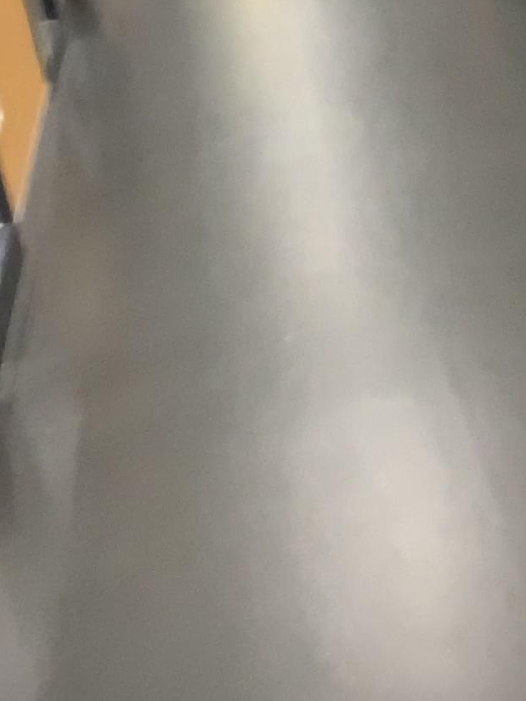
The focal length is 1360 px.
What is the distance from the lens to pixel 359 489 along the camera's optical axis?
232cm

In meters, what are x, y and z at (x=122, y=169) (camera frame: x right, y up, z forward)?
(-0.38, 0.49, 3.69)

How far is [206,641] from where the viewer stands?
2066 mm

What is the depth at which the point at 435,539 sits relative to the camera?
2165 mm

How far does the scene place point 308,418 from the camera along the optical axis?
2.52 meters

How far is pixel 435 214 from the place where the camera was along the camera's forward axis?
123 inches

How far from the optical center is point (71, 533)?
235 centimetres

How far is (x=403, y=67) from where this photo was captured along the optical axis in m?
4.01

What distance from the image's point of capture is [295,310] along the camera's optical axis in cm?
286

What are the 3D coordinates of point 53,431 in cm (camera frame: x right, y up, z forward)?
(-40, -15, 264)

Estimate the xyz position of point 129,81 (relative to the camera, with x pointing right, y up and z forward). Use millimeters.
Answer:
(-422, 853, 4291)

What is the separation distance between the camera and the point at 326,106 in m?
3.84
